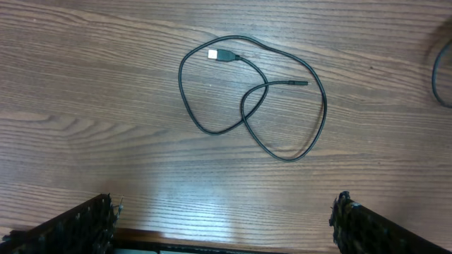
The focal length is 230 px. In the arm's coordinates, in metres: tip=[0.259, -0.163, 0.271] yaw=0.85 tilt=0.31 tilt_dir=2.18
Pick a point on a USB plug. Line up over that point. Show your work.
USB plug: pixel (222, 55)
Going straight down, the gripper lands at: (212, 122)
Error right in the picture ≈ 0.014 m
Error up in the picture ≈ 0.103 m
Picture right, in the arm's axes = (cos(yaw), sin(yaw)) = (cos(0.85), sin(0.85)) = (0.660, 0.751)
Picture up, in the arm's axes = (-sin(yaw), cos(yaw)) = (-0.751, 0.660)
Move = error right × picture right + error up × picture up = 0.014 × (0.660, 0.751) + 0.103 × (-0.751, 0.660) = (-0.068, 0.078) m
New position = tip + move = (0.259, -0.163) + (-0.068, 0.078) = (0.191, -0.085) m
Distance to move = √((-0.068)² + 0.078²) = 0.103 m
Lined up to begin with (within 0.02 m)? 0.103 ≥ 0.02, so no
